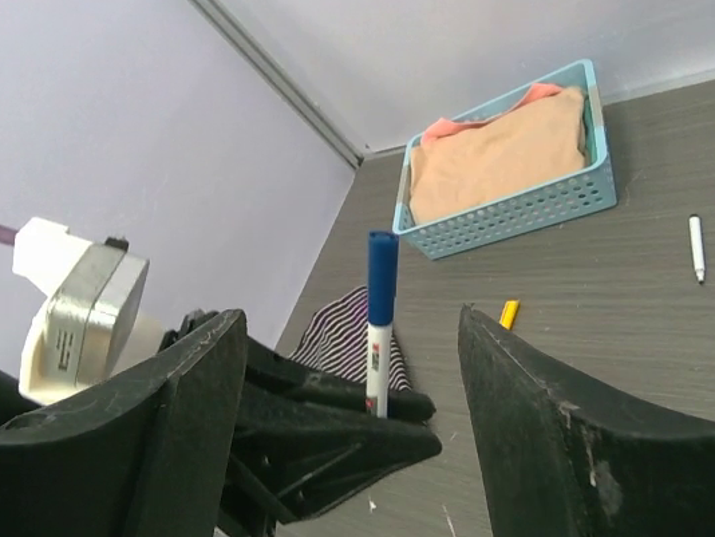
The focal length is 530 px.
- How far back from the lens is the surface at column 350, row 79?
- I'd estimate 94.4 cm.
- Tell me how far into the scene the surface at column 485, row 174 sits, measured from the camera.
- Its depth is about 71.3 cm.
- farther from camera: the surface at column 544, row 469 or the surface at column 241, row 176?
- Farther: the surface at column 241, row 176
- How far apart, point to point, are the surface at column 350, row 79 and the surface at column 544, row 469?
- I get 93.9 cm.
